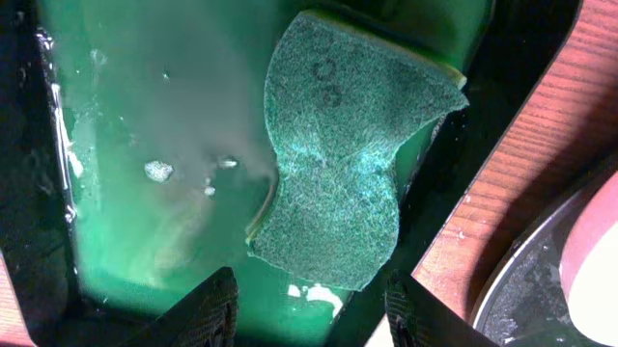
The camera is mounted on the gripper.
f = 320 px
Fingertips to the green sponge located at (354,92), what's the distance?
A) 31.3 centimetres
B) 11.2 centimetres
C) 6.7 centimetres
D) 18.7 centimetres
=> C)
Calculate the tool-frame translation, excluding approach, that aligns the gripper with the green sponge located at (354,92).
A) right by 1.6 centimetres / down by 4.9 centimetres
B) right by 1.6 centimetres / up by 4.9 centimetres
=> B)
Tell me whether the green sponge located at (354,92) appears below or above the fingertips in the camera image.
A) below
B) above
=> B)
